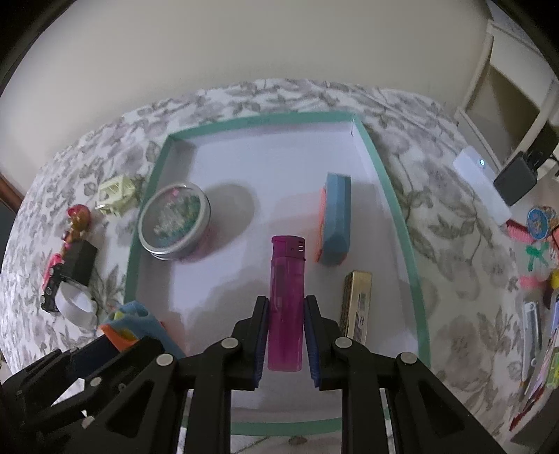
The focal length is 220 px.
Where in the image do you see the round metal tin, and how far from the camera (in centimetres)?
Answer: column 175, row 221, 16.3 cm
Camera-to-spot at column 368, row 100 range?
Answer: 27.3 cm
